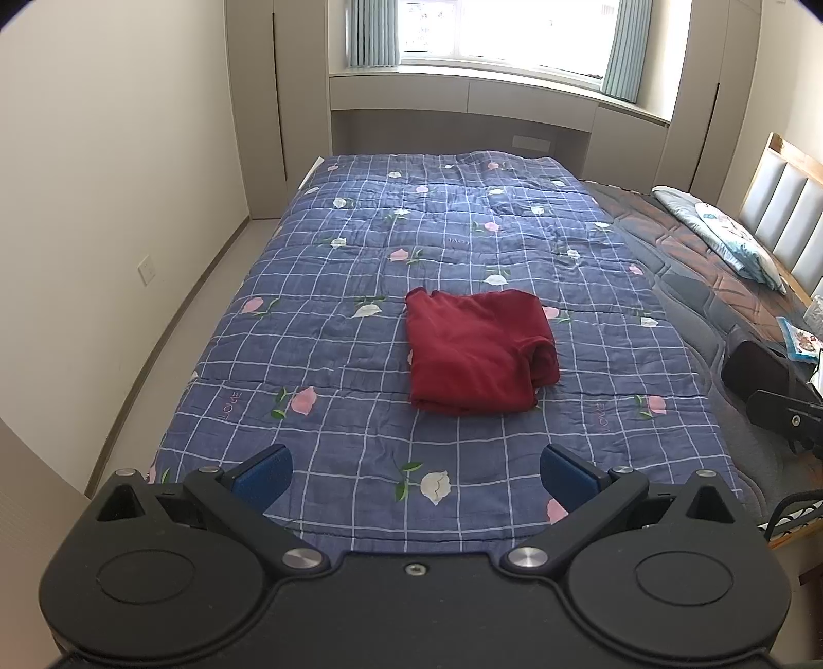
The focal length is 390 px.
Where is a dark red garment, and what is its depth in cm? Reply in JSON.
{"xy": [476, 352], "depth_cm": 60.1}
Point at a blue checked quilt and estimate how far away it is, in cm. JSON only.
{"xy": [329, 349], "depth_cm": 65.7}
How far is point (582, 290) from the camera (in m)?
0.794
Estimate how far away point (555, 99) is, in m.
1.526
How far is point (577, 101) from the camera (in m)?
1.515
